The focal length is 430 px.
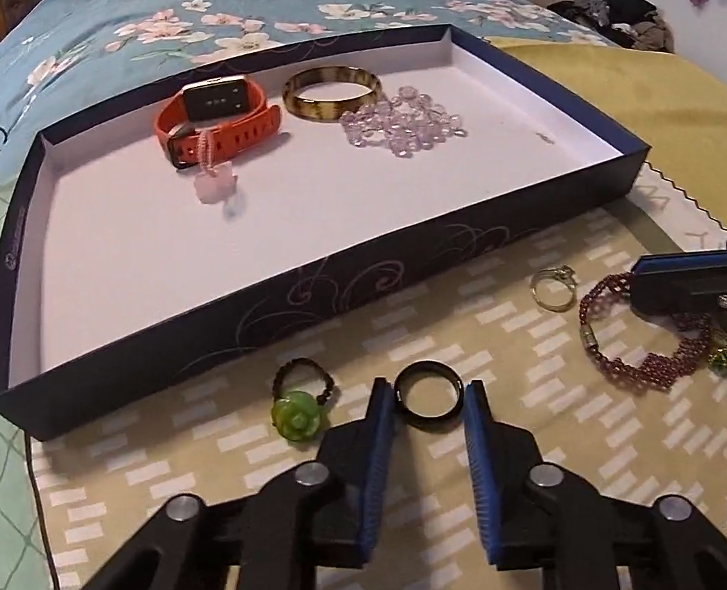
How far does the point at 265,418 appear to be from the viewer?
0.419 ft

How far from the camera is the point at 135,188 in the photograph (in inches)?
7.76

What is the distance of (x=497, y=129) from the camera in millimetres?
229

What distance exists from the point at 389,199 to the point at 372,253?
0.208 feet

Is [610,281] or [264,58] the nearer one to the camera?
[610,281]

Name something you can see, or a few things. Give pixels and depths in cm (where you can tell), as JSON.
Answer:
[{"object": "orange watch", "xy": [218, 117]}, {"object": "green flower ring", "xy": [298, 411]}, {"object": "black ring", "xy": [428, 393]}, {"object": "tortoiseshell bangle", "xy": [331, 92]}, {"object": "dark blue tray", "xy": [316, 283], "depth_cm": 13.0}, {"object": "small green ornament", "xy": [726, 354], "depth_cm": 12.8}]

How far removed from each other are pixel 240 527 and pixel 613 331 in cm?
14.3

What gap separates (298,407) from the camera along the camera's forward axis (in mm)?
120

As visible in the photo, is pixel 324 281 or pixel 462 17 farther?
pixel 462 17

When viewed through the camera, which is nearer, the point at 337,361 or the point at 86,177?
the point at 337,361

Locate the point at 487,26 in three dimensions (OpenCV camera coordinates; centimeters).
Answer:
(20.1, -47.1, 62.0)

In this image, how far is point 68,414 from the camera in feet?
0.376

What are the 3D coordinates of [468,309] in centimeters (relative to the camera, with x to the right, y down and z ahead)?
(3.8, 0.5, 15.2)

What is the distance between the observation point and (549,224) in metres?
0.175

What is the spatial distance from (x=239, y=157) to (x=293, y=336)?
11.4 centimetres

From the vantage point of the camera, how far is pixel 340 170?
0.661 feet

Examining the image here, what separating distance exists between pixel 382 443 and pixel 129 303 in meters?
0.117

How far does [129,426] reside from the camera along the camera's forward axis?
12.4cm
